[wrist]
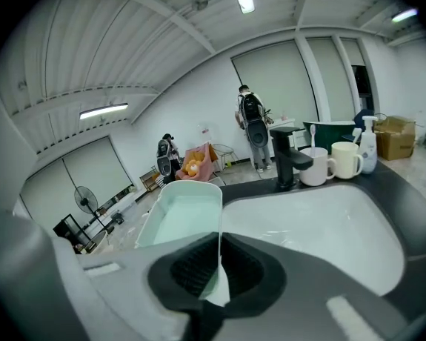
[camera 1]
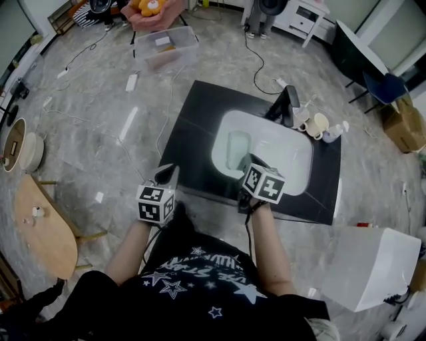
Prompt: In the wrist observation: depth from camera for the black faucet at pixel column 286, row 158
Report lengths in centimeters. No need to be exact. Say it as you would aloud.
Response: twenty-three centimetres

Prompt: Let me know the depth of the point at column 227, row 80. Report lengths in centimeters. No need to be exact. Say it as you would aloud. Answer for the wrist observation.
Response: two hundred twenty-five centimetres

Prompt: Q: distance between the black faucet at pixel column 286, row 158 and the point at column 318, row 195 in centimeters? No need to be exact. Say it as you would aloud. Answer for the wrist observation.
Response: sixteen centimetres

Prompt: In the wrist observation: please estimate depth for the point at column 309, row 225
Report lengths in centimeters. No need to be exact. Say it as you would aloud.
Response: twenty-three centimetres

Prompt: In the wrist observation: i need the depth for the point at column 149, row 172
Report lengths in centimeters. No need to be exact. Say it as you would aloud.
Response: four hundred ten centimetres

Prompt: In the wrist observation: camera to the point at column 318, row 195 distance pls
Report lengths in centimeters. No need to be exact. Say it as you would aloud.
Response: twenty-three centimetres

